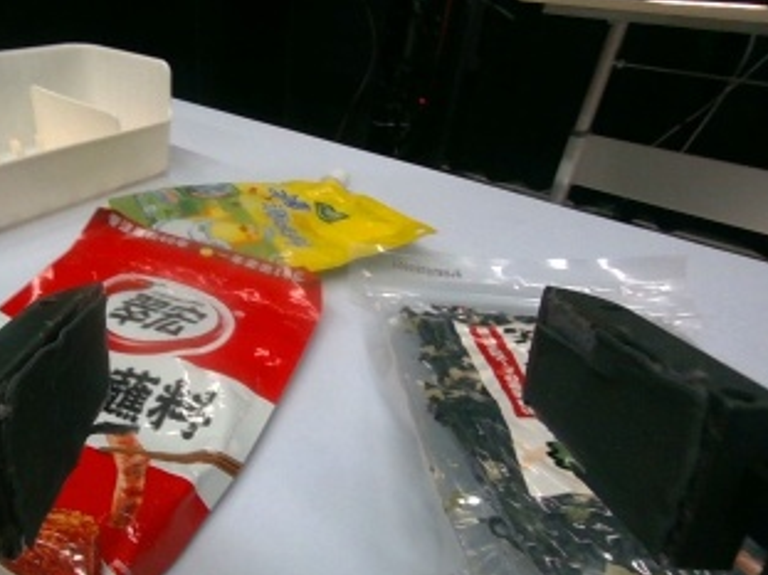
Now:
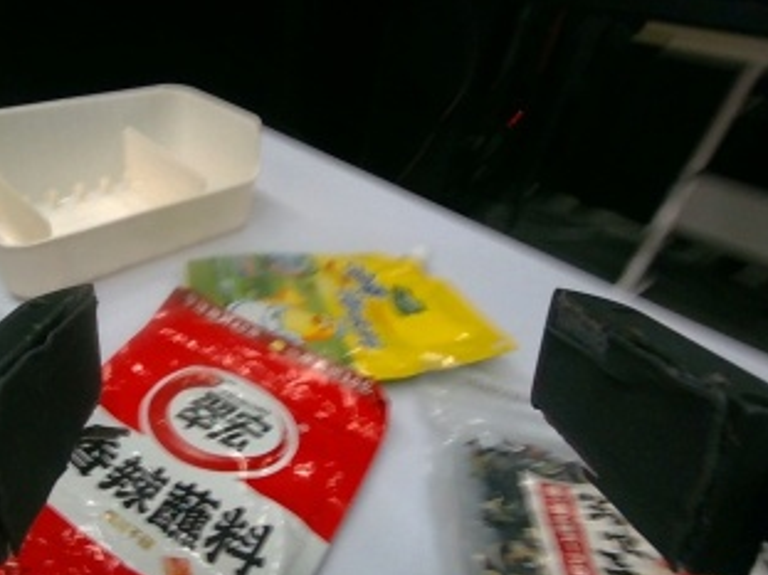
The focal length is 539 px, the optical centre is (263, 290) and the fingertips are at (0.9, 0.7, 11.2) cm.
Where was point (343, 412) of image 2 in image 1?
[277, 299]
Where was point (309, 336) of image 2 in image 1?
[237, 242]
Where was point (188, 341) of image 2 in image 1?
[116, 255]
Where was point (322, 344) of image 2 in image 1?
[250, 247]
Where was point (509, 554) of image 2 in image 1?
[447, 377]
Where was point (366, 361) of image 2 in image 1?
[295, 256]
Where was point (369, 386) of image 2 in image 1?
[300, 276]
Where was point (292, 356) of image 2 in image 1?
[222, 260]
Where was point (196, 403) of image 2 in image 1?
[127, 303]
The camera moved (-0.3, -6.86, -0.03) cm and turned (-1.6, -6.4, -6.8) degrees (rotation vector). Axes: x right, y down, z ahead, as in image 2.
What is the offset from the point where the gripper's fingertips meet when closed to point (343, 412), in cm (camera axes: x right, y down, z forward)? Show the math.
In image 1: (277, 299)
Lens distortion: small
With the camera's turn undone = (277, 299) rotated by (1.6, 6.4, 6.8) degrees = (337, 289)
Shift in y = 289 − 412 = -123 px
Pixels from centre = 289 − 290 = -1 px
Depth = (focal length × move down − pixels from centre × move ahead) ÷ shift = (539 × (-6.86) − (-1) × (-0.03)) ÷ (-123) = (-3697.54 − 0.03) ÷ (-123) = -3697.57 ÷ (-123) = 30.1 cm
Right of the camera = (x − centre x) × depth ÷ focal length = (343 − 263) × 30.1 ÷ 539 = 4.5 cm
Down from the camera = (y − centre y) × depth ÷ focal length = (412 − 290) × 30.1 ÷ 539 = 6.8 cm
Offset = (right, down, depth) − fingertips = (4.5, 6.8, 30.1) − (0.9, 0.7, 11.2) = (3.6, 6.1, 18.9) cm
Between the fingers? no
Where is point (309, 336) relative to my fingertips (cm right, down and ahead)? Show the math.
In image 1: (237, 242)
Lens distortion: small
With the camera's turn undone = (237, 242) rotated by (1.6, 6.4, 6.8) degrees = (304, 228)
Shift in y = 228 − 336 = -108 px
Pixels from centre = 228 − 290 = -62 px
Depth = (focal length × move down − pixels from centre × move ahead) ÷ shift = (539 × (-6.86) − (-62) × (-0.03)) ÷ (-108) = (-3697.54 − 1.86) ÷ (-108) = -3699.4 ÷ (-108) = 34.3 cm
Right of the camera = (x − centre x) × depth ÷ focal length = (309 − 263) × 34.3 ÷ 539 = 2.9 cm
Down from the camera = (y − centre y) × depth ÷ focal length = (336 − 290) × 34.3 ÷ 539 = 2.9 cm
Offset = (right, down, depth) − fingertips = (2.9, 2.9, 34.3) − (0.9, 0.7, 11.2) = (2.0, 2.2, 23.1) cm
Between the fingers? no
